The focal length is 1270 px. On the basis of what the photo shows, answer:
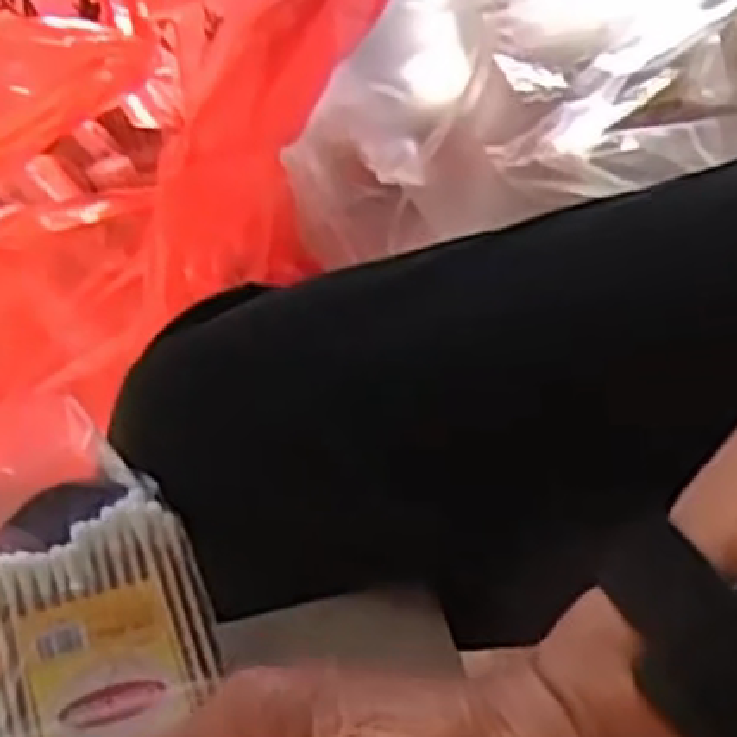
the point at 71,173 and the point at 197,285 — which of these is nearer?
the point at 197,285

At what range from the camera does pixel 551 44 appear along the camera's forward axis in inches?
30.82

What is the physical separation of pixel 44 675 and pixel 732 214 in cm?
22.7

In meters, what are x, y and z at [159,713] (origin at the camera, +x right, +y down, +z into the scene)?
(-0.056, 0.093, 0.336)

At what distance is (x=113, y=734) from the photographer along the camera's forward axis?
13.17 inches

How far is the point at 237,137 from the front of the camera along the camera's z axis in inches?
24.64

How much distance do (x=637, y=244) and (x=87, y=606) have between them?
7.20 inches

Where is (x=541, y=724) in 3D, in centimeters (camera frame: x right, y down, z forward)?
(3.8, 7.9, 27.9)

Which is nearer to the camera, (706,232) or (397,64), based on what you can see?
(706,232)

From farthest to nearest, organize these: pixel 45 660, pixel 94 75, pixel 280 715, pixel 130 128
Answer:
pixel 130 128
pixel 94 75
pixel 45 660
pixel 280 715

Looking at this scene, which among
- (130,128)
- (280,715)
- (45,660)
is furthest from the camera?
(130,128)

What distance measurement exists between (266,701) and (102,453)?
0.114 meters

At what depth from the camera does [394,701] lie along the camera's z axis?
0.279 m

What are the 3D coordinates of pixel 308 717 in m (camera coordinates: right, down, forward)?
(-0.013, 0.076, 0.273)

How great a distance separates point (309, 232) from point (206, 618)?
58.9 cm

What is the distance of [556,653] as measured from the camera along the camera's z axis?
0.956ft

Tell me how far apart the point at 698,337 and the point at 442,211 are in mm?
492

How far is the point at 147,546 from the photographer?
35.1 cm

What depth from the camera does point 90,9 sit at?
0.797 m

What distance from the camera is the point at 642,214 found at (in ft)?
1.211

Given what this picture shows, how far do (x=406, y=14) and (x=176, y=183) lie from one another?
32.3cm

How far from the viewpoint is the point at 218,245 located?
0.699m
